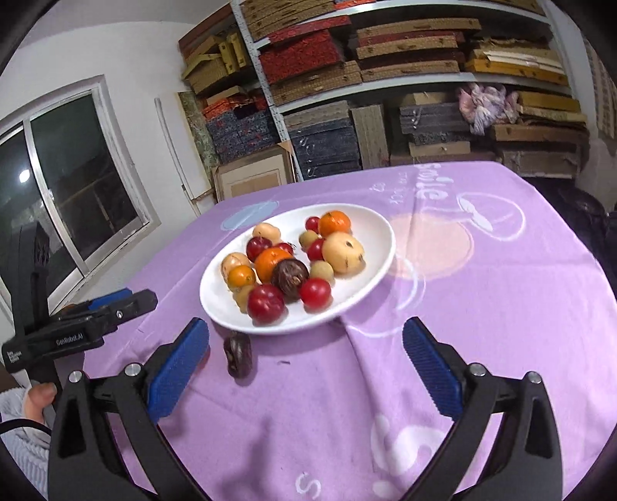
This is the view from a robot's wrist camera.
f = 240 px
camera-to-surface at (369, 100) distance: 43.9 in
camera-to-surface at (265, 138) distance: 56.8 in
camera-to-surface at (346, 56) distance: 36.2 in
